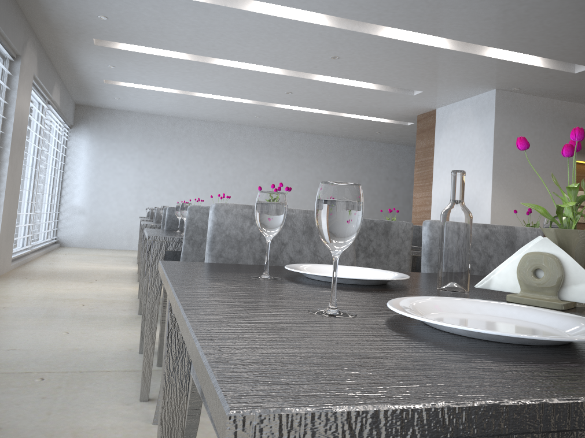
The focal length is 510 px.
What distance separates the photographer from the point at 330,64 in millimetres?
5591

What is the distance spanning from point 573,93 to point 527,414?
22.3 feet

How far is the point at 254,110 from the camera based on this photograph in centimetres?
829

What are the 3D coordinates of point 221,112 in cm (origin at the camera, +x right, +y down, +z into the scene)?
(-123, -184, 873)

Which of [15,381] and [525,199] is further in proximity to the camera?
[525,199]

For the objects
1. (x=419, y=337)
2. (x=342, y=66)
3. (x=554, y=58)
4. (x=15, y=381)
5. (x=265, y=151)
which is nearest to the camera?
(x=419, y=337)

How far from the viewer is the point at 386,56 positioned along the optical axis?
5.18 meters

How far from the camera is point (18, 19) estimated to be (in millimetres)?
4560

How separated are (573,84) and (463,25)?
7.42ft

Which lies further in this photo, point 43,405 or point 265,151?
point 265,151

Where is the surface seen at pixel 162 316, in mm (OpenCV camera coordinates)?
(-618, 463, 2474)

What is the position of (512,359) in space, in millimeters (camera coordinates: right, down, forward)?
(171, 109, 406)

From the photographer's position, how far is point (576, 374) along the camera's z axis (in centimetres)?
38

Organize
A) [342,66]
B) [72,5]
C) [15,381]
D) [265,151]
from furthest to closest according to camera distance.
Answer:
[265,151]
[342,66]
[72,5]
[15,381]

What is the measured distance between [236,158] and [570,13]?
6.74 metres

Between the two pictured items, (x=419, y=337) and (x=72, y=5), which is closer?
(x=419, y=337)

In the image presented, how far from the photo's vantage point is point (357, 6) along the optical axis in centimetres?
403

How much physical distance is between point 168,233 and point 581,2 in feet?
11.4

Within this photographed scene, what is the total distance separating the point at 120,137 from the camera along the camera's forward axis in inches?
360

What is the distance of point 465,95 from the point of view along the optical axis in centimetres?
646

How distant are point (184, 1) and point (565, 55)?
141 inches

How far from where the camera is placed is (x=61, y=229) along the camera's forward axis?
29.2ft

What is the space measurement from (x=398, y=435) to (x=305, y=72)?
5985mm
